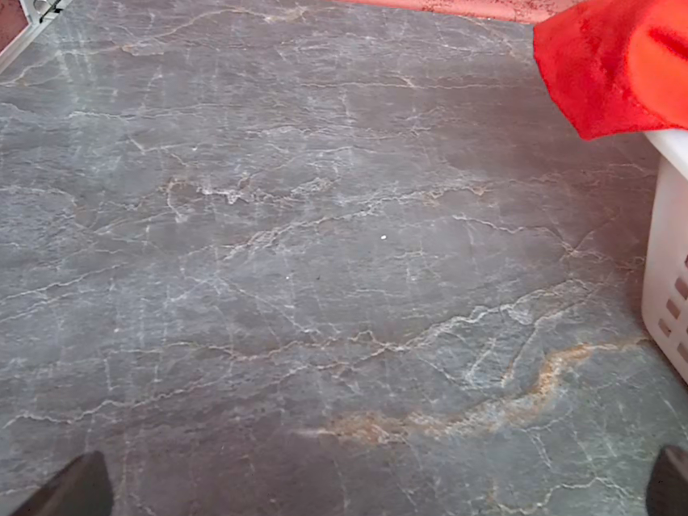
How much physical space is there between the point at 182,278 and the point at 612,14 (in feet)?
0.630

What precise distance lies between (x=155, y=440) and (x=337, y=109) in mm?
190

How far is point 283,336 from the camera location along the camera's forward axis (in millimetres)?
229

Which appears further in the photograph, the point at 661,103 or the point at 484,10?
the point at 484,10

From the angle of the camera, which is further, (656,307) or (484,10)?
(484,10)

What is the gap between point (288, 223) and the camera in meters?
0.265

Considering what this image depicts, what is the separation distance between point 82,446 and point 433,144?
0.208m

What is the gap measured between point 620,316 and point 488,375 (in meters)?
0.070

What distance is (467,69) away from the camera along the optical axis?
347 mm

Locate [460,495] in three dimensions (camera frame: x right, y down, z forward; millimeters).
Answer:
(40, 74, 196)

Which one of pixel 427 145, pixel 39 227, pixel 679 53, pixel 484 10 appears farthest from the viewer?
pixel 484 10

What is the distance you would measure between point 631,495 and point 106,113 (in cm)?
30.1

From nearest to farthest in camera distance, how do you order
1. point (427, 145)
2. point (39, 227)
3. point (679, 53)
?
point (679, 53) < point (39, 227) < point (427, 145)

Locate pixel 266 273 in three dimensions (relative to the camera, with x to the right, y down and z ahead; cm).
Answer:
(-3.3, 0.5, 24.6)

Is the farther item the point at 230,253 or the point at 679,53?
the point at 230,253

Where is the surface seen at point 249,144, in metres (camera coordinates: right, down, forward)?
(-0.051, -0.059, 0.296)

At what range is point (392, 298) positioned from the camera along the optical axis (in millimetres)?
241

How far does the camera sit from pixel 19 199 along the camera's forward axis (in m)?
0.268

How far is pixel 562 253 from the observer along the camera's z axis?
258mm

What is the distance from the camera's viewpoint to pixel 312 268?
0.249 meters

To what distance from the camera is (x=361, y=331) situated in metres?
0.231

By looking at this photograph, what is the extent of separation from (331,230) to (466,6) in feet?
0.857

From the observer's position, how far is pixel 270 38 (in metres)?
0.360
